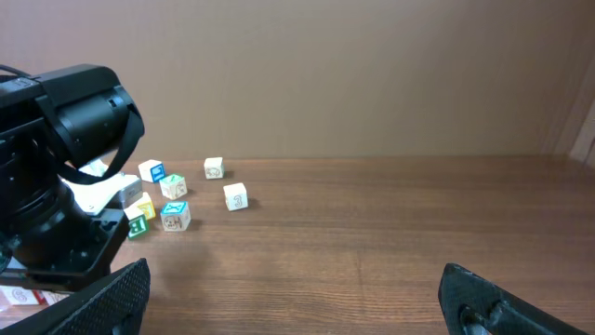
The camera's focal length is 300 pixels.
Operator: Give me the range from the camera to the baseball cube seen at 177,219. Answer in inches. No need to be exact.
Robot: 16 inches
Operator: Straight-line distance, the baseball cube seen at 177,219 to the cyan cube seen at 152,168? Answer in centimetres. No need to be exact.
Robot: 18 centimetres
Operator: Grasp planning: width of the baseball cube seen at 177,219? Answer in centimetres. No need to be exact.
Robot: 4 centimetres
